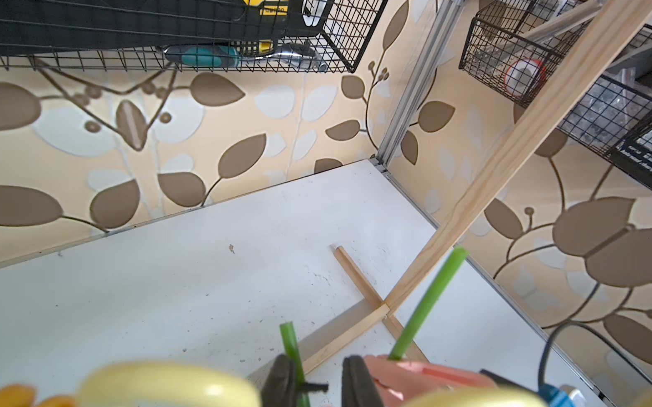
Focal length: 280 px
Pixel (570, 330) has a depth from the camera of 57 centimetres.
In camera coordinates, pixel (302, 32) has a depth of 33 centimetres.
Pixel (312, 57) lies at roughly 30 centimetres from the camera.
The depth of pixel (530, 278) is 61 centimetres.
